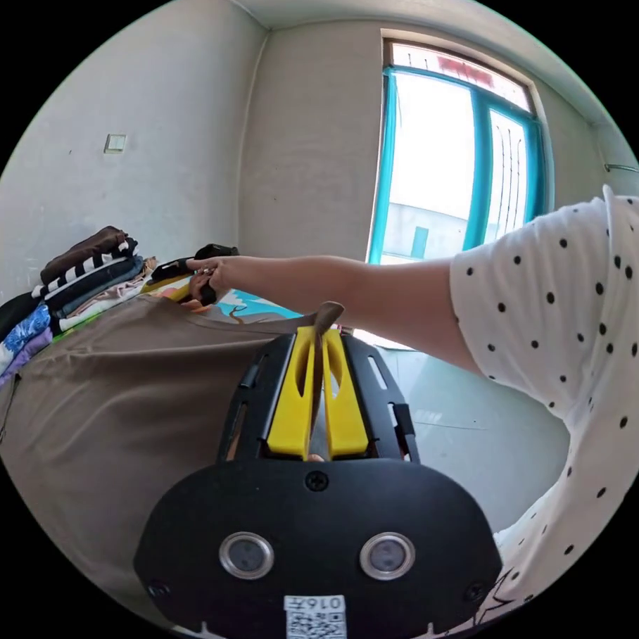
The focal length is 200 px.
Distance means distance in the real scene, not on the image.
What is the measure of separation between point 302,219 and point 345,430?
6.416ft

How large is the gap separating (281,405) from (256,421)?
12mm

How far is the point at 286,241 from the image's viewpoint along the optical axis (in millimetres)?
1853

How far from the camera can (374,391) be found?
77mm

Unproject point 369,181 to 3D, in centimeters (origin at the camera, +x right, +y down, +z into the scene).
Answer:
(44.1, -124.6, 149.6)

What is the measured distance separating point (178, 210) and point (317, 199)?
1.210 metres

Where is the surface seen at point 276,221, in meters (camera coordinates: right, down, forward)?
(-0.429, -0.972, 1.796)

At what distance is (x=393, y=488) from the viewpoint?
0.040 m

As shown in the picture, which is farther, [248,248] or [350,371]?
[248,248]

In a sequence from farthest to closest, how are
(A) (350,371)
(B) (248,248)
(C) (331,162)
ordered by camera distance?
(B) (248,248)
(C) (331,162)
(A) (350,371)

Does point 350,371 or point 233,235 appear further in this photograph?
point 233,235

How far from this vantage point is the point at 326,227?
1727 mm

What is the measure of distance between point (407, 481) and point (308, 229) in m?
1.950

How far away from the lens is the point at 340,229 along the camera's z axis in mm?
1710

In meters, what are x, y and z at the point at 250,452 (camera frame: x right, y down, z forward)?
(-0.023, 0.045, 0.055)

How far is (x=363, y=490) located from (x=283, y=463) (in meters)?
0.024

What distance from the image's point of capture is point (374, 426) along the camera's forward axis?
0.064 metres

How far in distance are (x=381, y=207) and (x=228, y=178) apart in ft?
5.010

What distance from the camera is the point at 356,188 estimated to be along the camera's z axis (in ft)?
5.066

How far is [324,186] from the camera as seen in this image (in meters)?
1.590

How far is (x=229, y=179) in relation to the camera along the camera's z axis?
1571 millimetres

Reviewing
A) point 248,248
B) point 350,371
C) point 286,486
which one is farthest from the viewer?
point 248,248

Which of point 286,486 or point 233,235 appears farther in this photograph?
point 233,235
